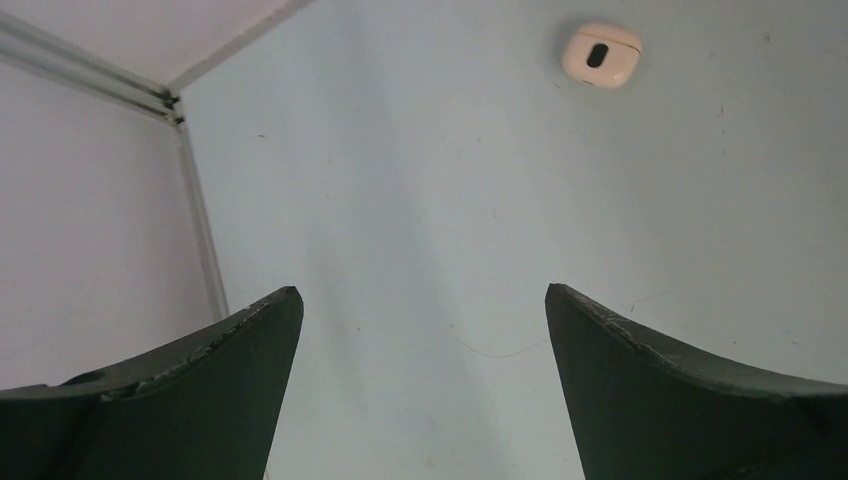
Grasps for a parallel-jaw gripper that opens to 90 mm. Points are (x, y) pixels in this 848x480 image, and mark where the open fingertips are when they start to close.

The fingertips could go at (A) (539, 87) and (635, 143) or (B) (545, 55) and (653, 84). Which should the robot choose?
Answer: B

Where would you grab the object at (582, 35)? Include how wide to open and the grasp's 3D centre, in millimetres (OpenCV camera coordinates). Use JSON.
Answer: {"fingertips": [[555, 49], [649, 74]], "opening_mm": 75, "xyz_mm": [136, -140, 335]}

